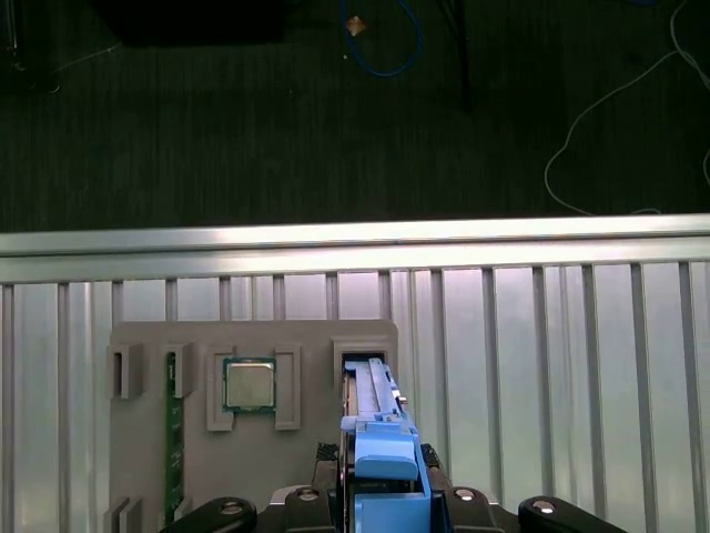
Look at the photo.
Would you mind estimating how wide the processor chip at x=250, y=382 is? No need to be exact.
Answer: 3 cm.
